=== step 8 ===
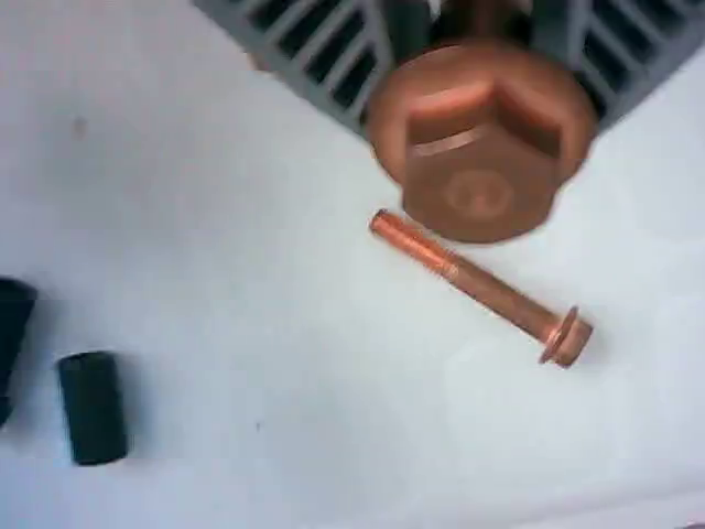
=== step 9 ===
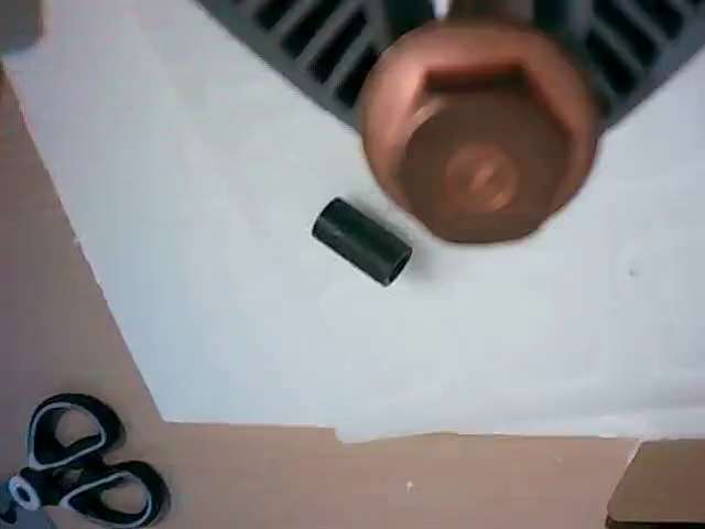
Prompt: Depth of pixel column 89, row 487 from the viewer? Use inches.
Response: 9.4

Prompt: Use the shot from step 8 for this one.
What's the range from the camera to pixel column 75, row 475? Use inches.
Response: 11.1

